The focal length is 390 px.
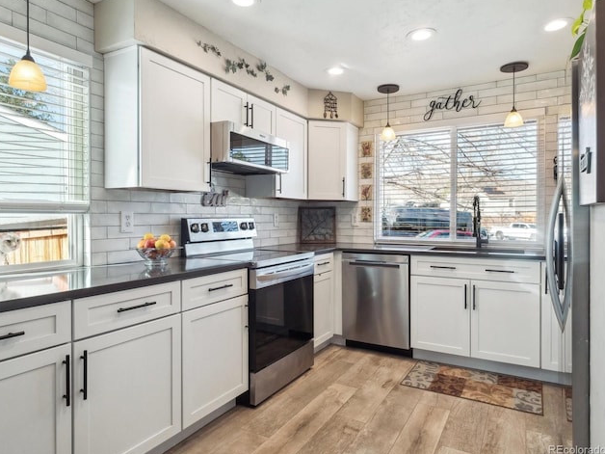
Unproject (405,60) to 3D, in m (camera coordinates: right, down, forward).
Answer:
(0.83, -1.35, 3.14)

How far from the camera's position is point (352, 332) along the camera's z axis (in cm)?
361

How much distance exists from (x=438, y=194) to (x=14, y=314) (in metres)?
3.54

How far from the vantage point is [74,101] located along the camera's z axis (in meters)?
2.20

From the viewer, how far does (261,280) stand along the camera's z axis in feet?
8.20

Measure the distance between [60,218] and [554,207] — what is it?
8.22 ft

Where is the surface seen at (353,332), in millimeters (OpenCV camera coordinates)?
(469, 973, 3607)

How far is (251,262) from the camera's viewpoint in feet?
8.04

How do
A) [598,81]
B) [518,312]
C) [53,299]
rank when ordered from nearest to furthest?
[598,81] < [53,299] < [518,312]

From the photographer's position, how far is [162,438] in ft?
6.31

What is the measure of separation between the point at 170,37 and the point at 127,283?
1.50 m

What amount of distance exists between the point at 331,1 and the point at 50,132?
1.75 metres

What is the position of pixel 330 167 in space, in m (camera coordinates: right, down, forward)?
(0.29, -0.60, 3.92)

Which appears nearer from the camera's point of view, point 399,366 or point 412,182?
point 399,366

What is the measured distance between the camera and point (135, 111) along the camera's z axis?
2.20 m

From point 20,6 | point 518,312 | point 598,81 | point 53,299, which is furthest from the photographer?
point 518,312

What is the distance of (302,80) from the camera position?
11.8ft

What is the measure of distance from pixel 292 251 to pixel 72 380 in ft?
6.03

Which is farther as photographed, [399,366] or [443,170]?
[443,170]

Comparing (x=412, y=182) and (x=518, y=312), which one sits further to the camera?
(x=412, y=182)

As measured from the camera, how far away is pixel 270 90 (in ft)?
10.6

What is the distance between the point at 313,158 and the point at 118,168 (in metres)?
2.03

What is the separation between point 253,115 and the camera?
3054 mm
